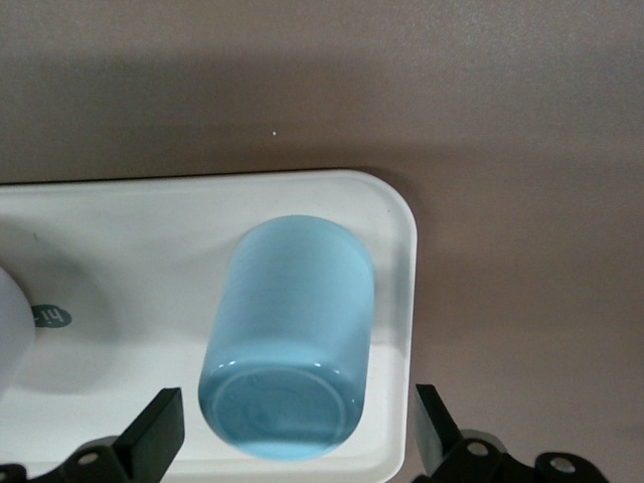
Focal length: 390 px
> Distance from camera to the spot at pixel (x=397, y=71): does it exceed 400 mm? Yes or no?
No
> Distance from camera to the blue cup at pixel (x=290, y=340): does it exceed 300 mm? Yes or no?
No
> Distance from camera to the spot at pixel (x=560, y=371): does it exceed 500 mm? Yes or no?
No
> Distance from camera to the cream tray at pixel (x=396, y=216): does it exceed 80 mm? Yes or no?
Yes
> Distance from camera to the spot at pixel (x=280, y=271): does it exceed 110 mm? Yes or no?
Yes
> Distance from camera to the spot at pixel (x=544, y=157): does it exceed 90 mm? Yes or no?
Yes
